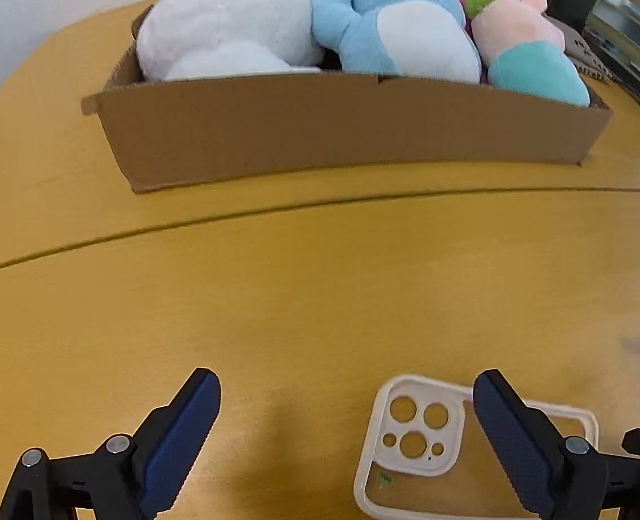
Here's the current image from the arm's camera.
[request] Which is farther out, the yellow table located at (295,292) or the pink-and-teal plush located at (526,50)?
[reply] The pink-and-teal plush sits farther back.
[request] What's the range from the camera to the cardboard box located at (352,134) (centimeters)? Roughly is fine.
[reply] Around 23 centimeters.
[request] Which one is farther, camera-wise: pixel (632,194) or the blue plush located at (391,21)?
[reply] The farther one is pixel (632,194).
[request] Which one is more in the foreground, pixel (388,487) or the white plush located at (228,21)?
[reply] I'd say pixel (388,487).
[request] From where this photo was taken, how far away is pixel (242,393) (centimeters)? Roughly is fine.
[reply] 17 centimeters.
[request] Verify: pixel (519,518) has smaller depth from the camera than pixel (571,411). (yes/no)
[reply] Yes.
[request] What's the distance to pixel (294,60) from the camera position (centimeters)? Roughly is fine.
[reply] I'd estimate 23 centimeters.
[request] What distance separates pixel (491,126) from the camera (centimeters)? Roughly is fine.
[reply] The depth is 24 centimeters.
